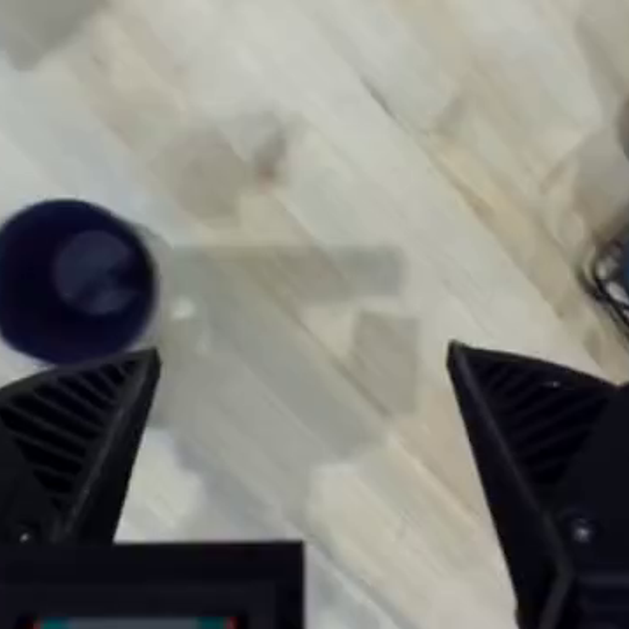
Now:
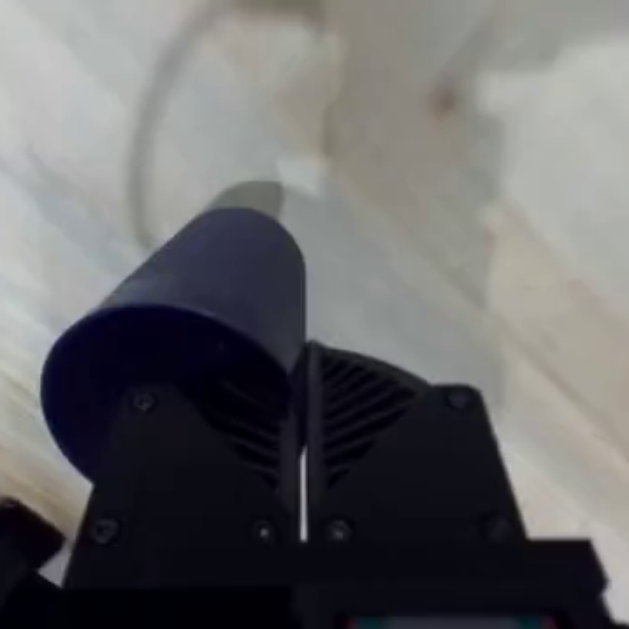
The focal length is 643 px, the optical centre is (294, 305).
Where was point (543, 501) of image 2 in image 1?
[365, 510]
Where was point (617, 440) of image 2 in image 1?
[415, 449]
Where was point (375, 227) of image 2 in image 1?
[221, 260]
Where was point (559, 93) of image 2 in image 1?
[348, 171]
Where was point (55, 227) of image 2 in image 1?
out of view
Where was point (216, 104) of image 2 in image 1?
[104, 157]
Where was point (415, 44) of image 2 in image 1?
[250, 129]
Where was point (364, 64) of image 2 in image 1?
[215, 138]
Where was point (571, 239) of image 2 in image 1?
[365, 277]
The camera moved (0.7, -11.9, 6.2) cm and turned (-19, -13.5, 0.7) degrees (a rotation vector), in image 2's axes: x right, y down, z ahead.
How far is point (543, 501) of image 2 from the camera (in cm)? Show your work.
In image 1: (365, 510)
Lens distortion: small
Corrected for the turn = (365, 510) rotated by (19, 13.5, -0.7) degrees = (521, 292)
Disparity in y = 292 − 501 = -209 px
Pixels from centre = 292 − 305 = -13 px
Depth = (focal length × move down − pixels from centre × move ahead) ÷ disparity = (643 × (-11.9) − (-13) × 6.2) ÷ (-209) = (-7651.7 − (-80.6)) ÷ (-209) = -7571.1 ÷ (-209) = 36.2 cm
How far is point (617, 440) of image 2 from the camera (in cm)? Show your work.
In image 1: (415, 449)
Lens distortion: small
Corrected for the turn = (415, 449) rotated by (19, 13.5, -0.7) degrees = (580, 232)
Disparity in y = 232 − 440 = -208 px
Pixels from centre = 232 − 305 = -73 px
Depth = (focal length × move down − pixels from centre × move ahead) ÷ disparity = (643 × (-11.9) − (-73) × 6.2) ÷ (-208) = (-7651.7 − (-452.6)) ÷ (-208) = -7199.1 ÷ (-208) = 34.6 cm
